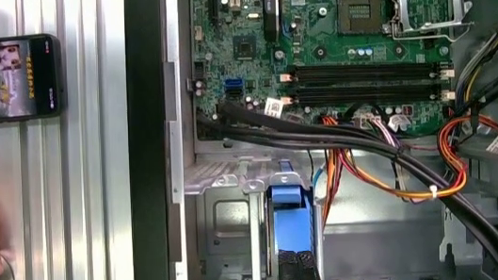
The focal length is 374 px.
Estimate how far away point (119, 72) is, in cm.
36.6
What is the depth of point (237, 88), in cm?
34.3
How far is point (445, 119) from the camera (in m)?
0.353
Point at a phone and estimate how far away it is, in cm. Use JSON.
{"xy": [15, 77], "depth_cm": 35.1}
